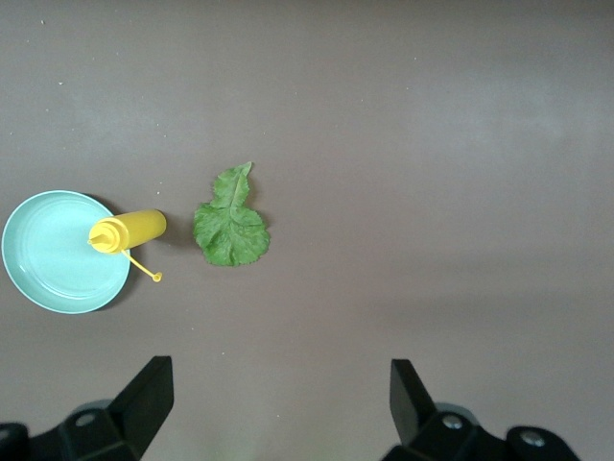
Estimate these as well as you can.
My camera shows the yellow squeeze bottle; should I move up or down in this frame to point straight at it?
up
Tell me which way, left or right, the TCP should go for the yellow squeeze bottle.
left
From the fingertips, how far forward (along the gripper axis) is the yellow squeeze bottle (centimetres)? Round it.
30
